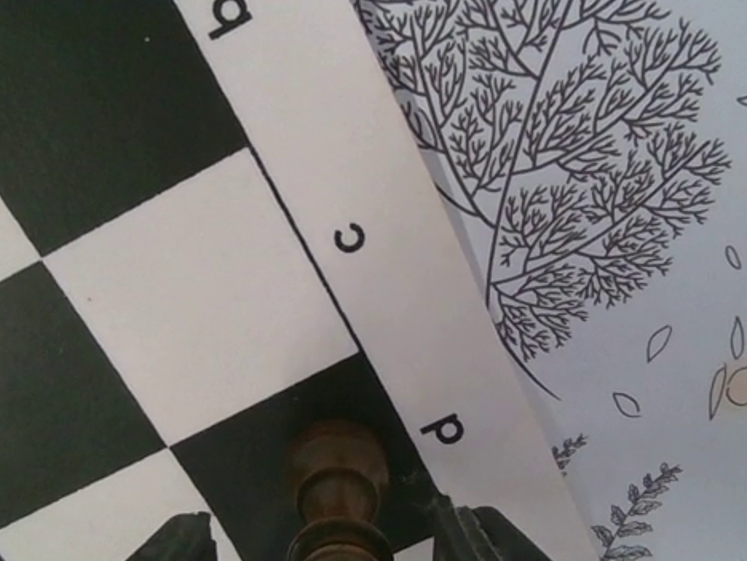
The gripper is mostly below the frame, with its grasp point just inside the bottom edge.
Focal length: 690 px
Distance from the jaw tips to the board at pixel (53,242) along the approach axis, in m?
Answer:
0.026 metres.
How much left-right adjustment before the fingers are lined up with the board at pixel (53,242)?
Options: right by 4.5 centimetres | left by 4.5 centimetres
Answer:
left by 4.5 centimetres
